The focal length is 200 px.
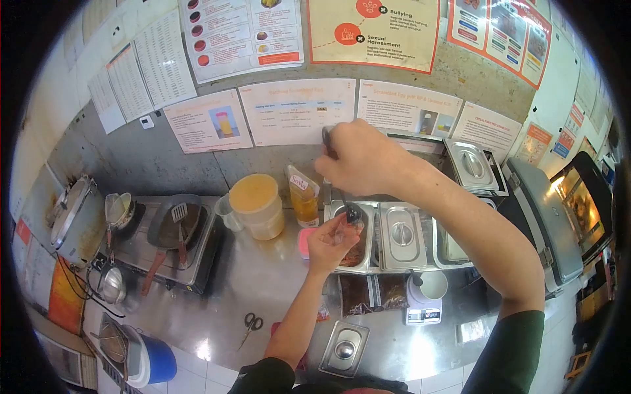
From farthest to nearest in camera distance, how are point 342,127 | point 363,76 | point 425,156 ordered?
1. point 425,156
2. point 363,76
3. point 342,127

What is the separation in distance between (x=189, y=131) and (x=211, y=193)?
0.982 feet

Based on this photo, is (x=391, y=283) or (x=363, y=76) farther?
(x=391, y=283)

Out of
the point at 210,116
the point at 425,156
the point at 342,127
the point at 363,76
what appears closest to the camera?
the point at 342,127

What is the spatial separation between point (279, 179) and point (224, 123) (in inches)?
10.90

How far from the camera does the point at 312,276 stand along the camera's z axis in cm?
35.9

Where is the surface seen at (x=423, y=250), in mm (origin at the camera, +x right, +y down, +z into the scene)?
(252, 105, 437)

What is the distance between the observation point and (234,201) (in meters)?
0.60

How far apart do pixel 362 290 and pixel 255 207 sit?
418 mm

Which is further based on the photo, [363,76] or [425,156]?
[425,156]

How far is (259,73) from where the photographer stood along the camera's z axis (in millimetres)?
395

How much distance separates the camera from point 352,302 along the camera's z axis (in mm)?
574

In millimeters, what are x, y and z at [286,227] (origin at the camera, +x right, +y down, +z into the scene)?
(-139, 85, 834)

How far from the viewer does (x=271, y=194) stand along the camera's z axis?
61.3 centimetres

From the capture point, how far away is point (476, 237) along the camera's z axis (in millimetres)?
147

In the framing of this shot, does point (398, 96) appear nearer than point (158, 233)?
Yes

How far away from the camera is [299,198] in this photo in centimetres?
67.4

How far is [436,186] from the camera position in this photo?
15.9 centimetres

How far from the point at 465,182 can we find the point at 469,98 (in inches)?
9.40

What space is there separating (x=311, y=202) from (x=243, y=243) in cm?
37.9

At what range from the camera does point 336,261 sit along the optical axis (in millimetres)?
347

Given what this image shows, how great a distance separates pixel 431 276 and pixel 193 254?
31.27 inches

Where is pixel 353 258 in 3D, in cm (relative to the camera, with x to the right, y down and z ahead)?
(8.3, 12.4, 47.4)
